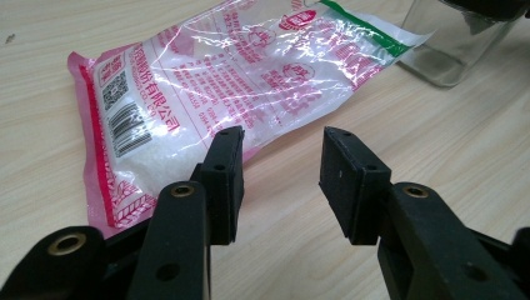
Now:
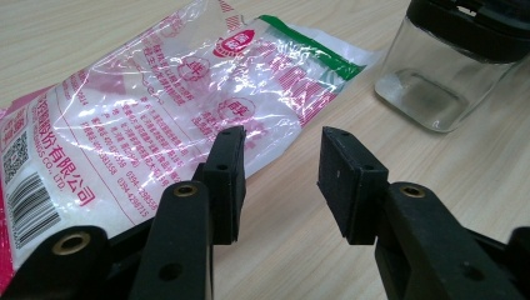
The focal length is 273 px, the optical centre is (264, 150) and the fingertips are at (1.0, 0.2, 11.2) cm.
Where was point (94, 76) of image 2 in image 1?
[184, 32]
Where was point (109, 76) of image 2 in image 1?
[195, 33]
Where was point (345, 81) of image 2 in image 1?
[394, 58]
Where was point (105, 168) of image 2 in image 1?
[190, 103]
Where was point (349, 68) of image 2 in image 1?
[399, 47]
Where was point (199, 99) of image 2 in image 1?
[266, 61]
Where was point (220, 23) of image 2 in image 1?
[286, 2]
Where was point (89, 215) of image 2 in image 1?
[173, 139]
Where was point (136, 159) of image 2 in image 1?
[216, 99]
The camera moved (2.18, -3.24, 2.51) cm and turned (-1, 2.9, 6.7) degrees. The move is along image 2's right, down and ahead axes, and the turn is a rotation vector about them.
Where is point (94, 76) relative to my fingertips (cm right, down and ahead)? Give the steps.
Same point in image 1: (184, 32)
Lens distortion: small
Corrected for the turn = (184, 32) rotated by (1, -2.9, -6.7) degrees = (154, 35)
Disparity in x = 154 - 94 = 60 px
Pixels from centre = 154 - 264 = -110 px
Depth = (focal length * move right - pixels from centre * move ahead) / disparity = (273 * 2.18 - (-110) * 2.51) / 60 = (595.14 - (-276.1)) / 60 = 871.24 / 60 = 14.5 cm
Right of the camera ~ -9.2 cm
Down from the camera ~ -4.0 cm
Offset = (right, down, depth) - fingertips = (-9.2, -4.0, 14.5) - (1.0, 0.2, 11.2) = (-10.2, -4.2, 3.3) cm
Between the fingers? no
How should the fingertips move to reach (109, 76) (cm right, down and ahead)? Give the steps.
Same point in image 1: (195, 33)
Lens distortion: small
Corrected for the turn = (195, 33) rotated by (1, -2.9, -6.7) degrees = (166, 35)
Disparity in x = 166 - 109 = 57 px
Pixels from centre = 166 - 264 = -98 px
Depth = (focal length * move right - pixels from centre * move ahead) / disparity = (273 * 2.18 - (-98) * 2.51) / 57 = (595.14 - (-245.98)) / 57 = 841.12 / 57 = 14.8 cm
Right of the camera = (x - centre x) * depth / focal length = (109 - 264) * 14.8 / 273 = -8.4 cm
Down from the camera = (y - centre y) * depth / focal length = (76 - 150) * 14.8 / 273 = -4.0 cm
Offset = (right, down, depth) - fingertips = (-8.4, -4.0, 14.8) - (1.0, 0.2, 11.2) = (-9.4, -4.2, 3.6) cm
Between the fingers? no
